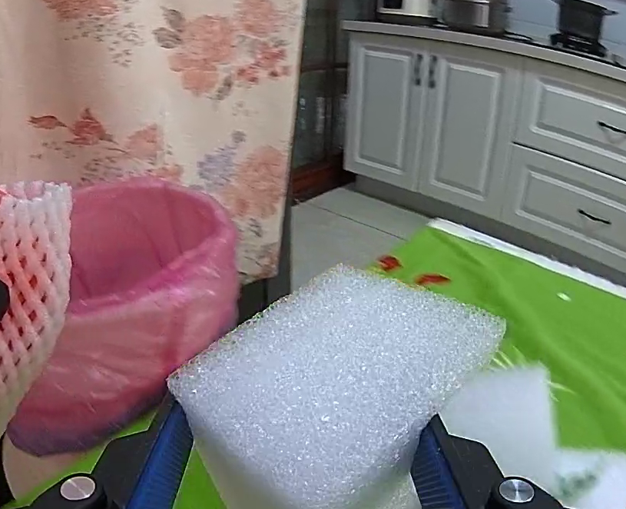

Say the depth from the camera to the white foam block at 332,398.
10.0 centimetres
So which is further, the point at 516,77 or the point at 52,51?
The point at 516,77
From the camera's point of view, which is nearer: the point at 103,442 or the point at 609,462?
The point at 609,462
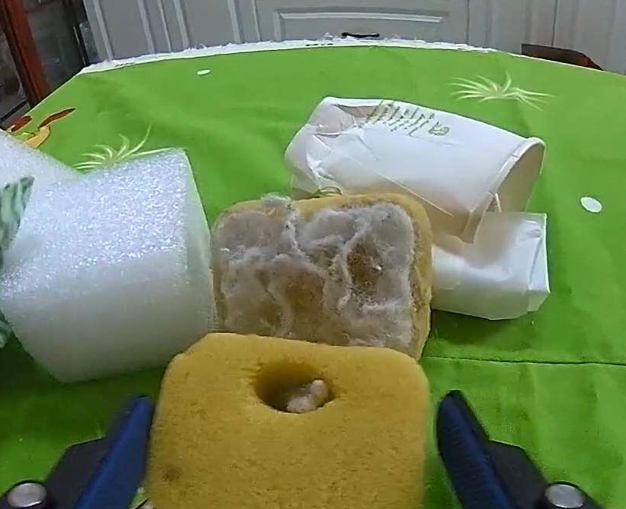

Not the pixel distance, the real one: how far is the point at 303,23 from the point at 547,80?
139.8 centimetres
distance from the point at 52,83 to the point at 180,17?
69.0 centimetres
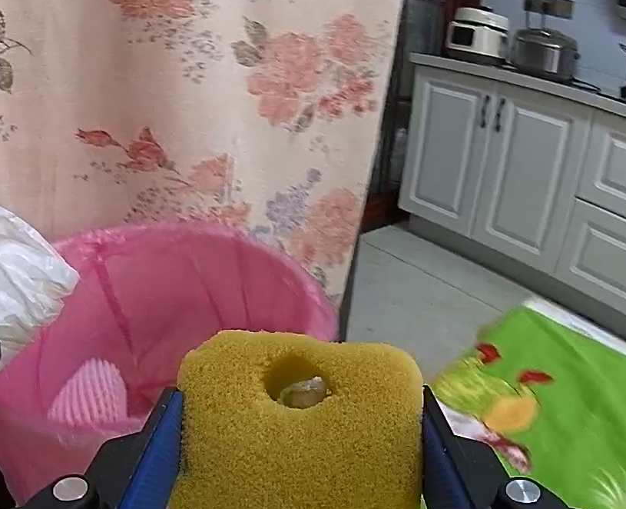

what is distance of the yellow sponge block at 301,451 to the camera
10.0 centimetres
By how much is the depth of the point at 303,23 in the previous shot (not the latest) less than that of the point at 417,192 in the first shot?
43.9 centimetres
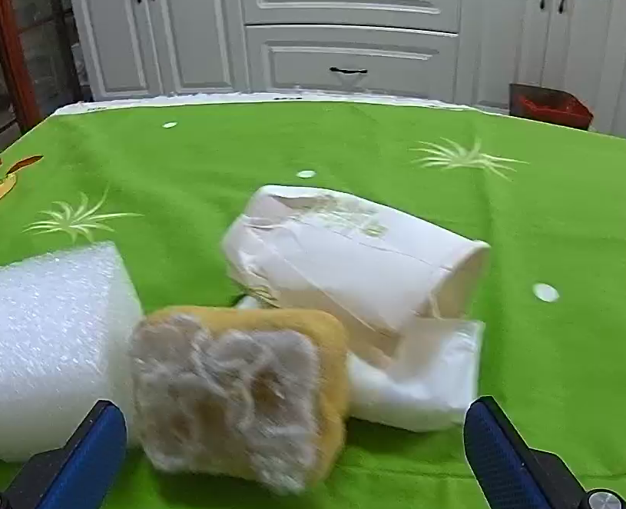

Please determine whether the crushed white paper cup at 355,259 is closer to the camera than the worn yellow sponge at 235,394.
No
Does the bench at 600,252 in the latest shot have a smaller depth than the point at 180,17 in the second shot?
Yes
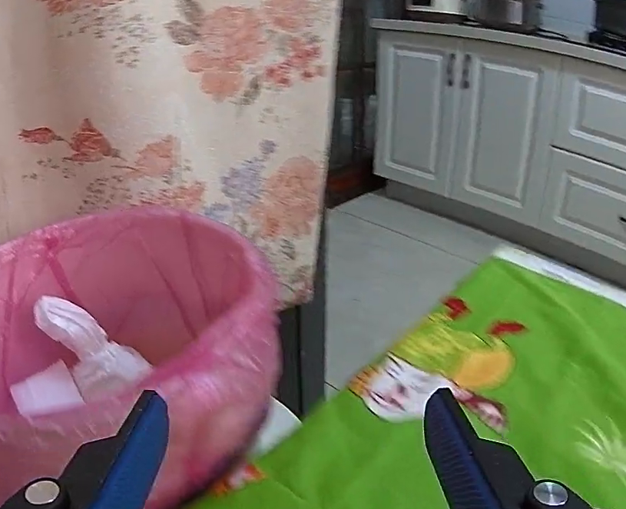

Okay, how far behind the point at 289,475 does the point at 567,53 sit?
105.0 centimetres
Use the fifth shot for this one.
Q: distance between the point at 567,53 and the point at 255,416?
154.7 centimetres
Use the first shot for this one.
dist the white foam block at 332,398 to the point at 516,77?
169.3 centimetres
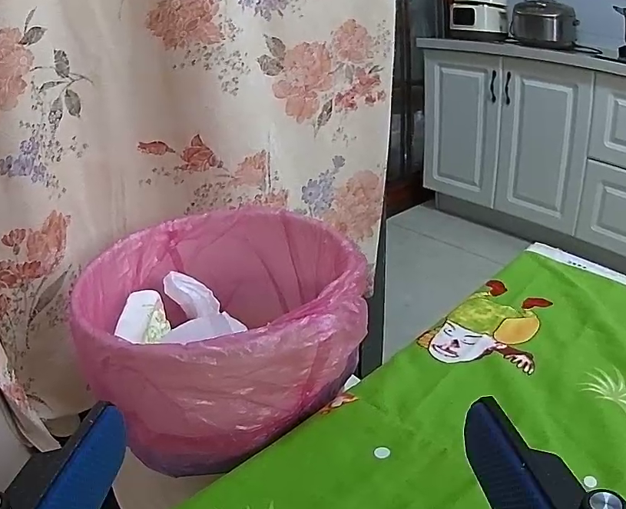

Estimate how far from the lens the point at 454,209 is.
211.2 centimetres
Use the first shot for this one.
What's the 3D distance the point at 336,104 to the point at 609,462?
222.8 centimetres
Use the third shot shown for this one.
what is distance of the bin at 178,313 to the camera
40.2 centimetres
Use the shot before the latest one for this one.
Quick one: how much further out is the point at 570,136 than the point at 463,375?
109.6 centimetres
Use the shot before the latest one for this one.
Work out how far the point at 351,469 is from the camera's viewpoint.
23.9 centimetres
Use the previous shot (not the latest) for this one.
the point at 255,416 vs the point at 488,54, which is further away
The point at 488,54
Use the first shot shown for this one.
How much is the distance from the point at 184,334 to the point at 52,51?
35.2 centimetres
